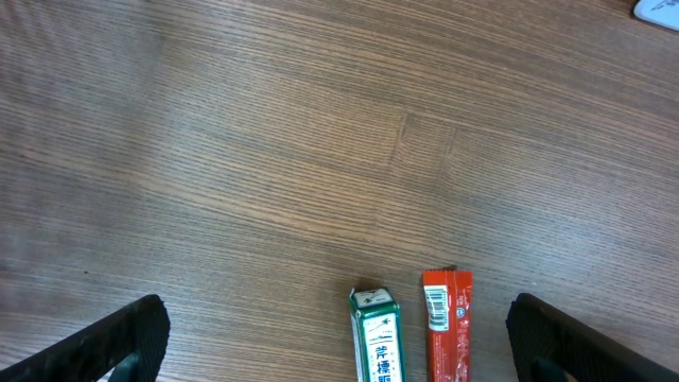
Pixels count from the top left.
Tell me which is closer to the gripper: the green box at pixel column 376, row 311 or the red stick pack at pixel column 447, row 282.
the green box

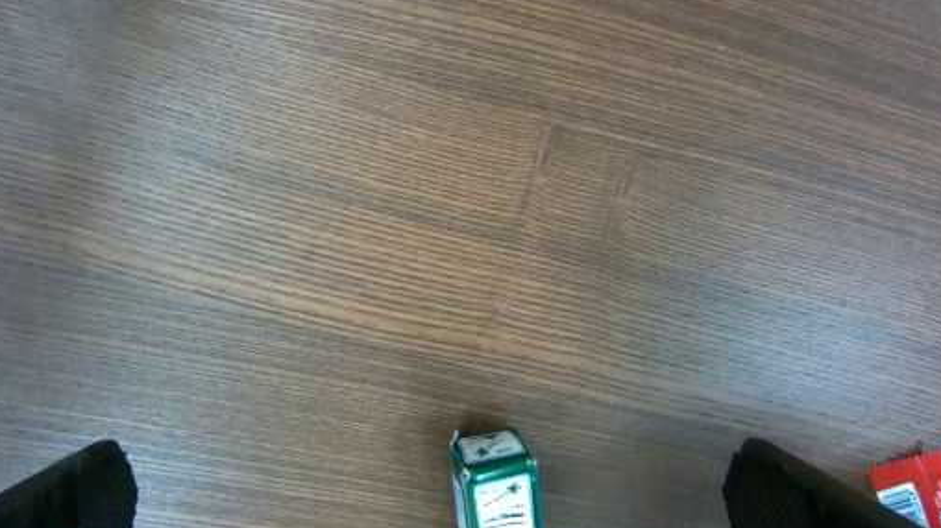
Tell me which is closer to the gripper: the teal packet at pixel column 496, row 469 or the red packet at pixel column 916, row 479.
the teal packet

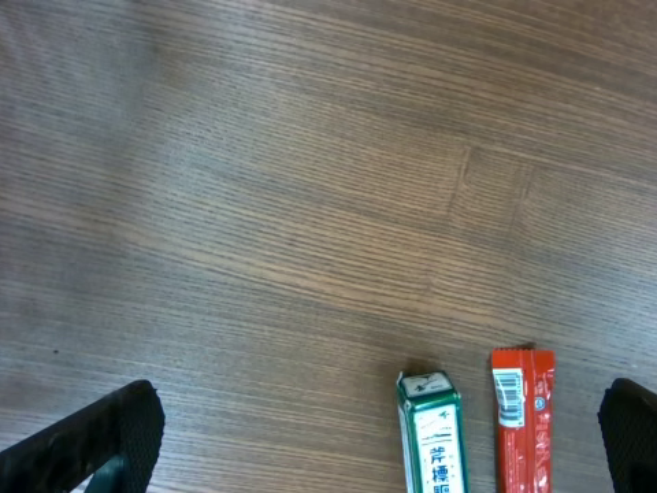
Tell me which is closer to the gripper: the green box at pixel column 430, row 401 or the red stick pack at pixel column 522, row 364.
the green box

